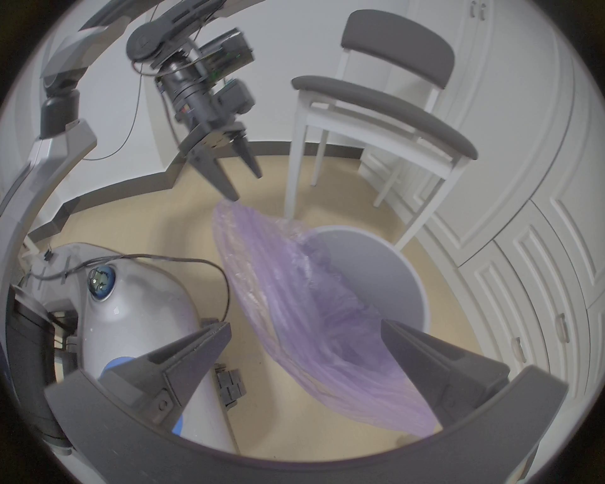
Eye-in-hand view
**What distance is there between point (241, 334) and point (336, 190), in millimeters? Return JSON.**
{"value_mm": 731}

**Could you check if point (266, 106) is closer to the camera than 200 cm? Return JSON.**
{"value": true}

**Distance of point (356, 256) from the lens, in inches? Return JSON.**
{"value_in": 11.6}

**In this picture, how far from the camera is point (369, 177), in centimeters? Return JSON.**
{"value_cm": 89.9}

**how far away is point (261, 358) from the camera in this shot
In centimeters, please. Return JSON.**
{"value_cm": 31.3}

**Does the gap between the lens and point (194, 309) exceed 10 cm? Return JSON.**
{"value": true}

